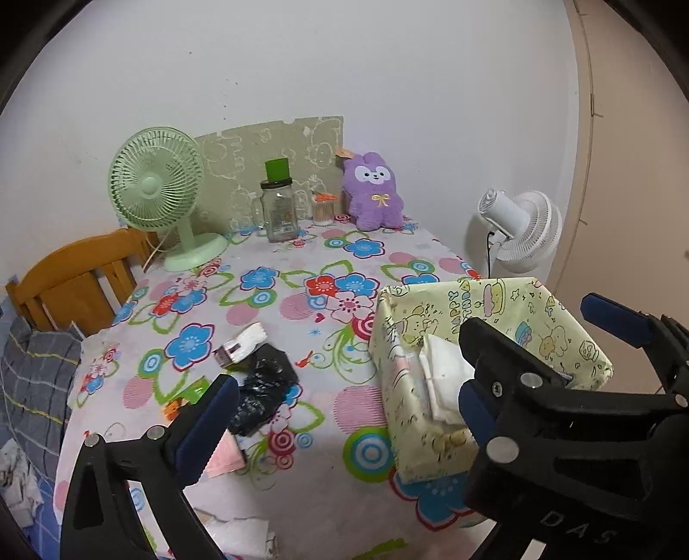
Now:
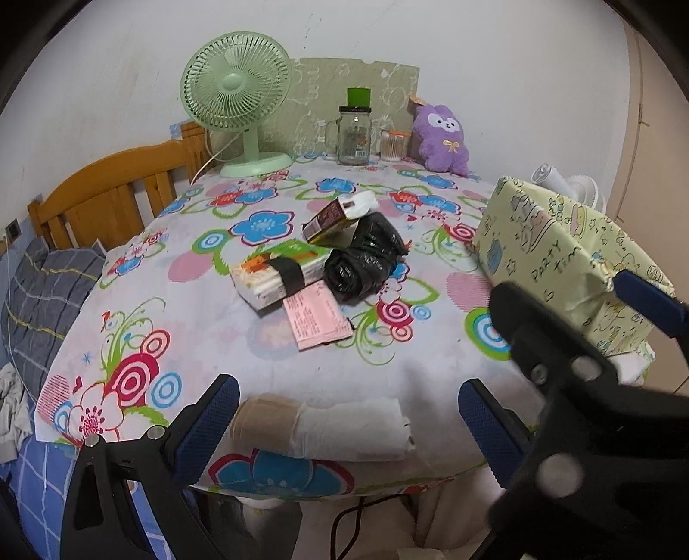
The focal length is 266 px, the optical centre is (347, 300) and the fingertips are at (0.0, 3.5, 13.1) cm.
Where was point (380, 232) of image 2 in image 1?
[265, 368]
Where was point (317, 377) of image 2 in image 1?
[222, 497]
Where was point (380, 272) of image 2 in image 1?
[264, 410]
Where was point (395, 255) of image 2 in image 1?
[284, 383]
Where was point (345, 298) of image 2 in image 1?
[240, 434]
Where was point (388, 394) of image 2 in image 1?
[265, 515]
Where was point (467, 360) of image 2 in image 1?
[336, 487]
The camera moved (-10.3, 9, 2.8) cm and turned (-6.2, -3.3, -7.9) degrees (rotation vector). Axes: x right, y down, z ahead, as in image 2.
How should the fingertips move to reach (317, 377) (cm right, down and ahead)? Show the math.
Match in image 1: (222, 497)
Lens distortion: too large to triangulate
Estimated depth: about 16.2 cm
Right of the camera = (x - centre x) * depth / focal length = (317 - 347) * 16.2 / 266 = -1.8 cm
Down from the camera = (y - centre y) * depth / focal length = (377 - 300) * 16.2 / 266 = 4.7 cm
Offset = (right, down, depth) - fingertips = (-1.8, 4.7, 16.2) - (0.0, 3.5, 13.1) = (-1.8, 1.2, 3.1) cm
If I closed now, would that point be between the fingertips? no
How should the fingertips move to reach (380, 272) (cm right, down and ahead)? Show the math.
Match in image 1: (264, 410)
Lens distortion: too large to triangulate
Estimated depth: about 20.6 cm
Right of the camera = (x - centre x) * depth / focal length = (380 - 347) * 20.6 / 266 = 2.6 cm
Down from the camera = (y - centre y) * depth / focal length = (272 - 300) * 20.6 / 266 = -2.2 cm
Offset = (right, down, depth) - fingertips = (2.6, -2.2, 20.6) - (0.0, 3.5, 13.1) = (2.6, -5.7, 7.5) cm
If I closed now, would that point be between the fingertips? no
